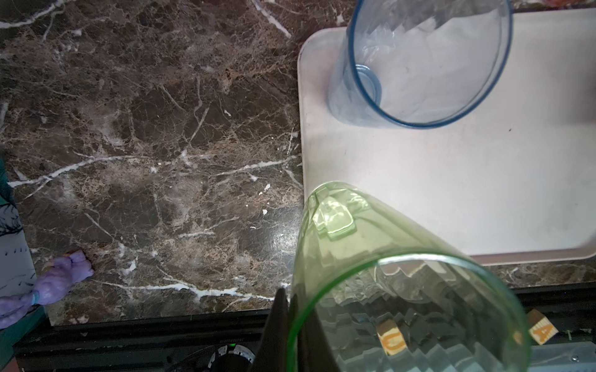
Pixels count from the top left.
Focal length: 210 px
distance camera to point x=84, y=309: 28.8 cm
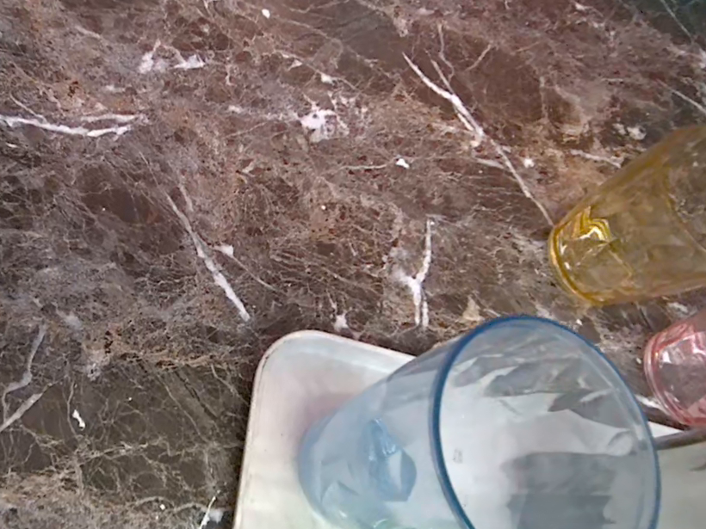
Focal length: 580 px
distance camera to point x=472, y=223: 42.7 cm
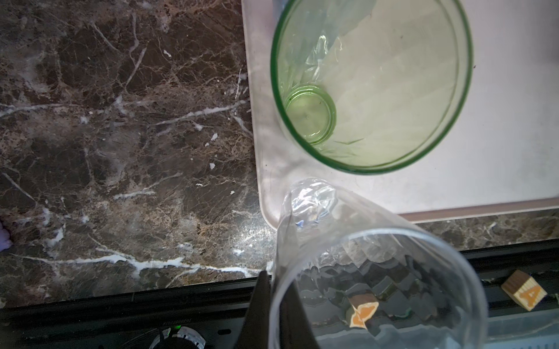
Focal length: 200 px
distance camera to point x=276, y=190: 22.3 cm
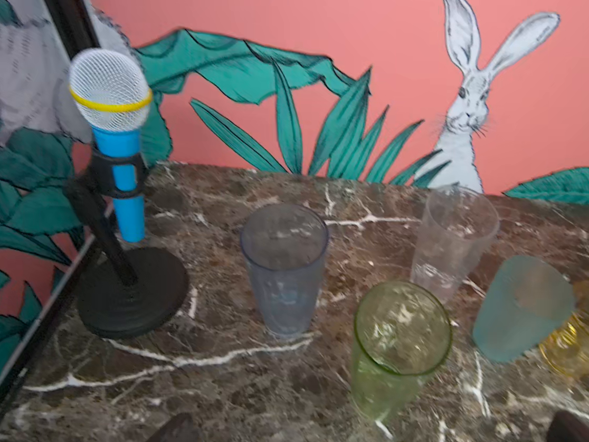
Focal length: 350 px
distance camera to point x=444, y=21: 44.7 cm
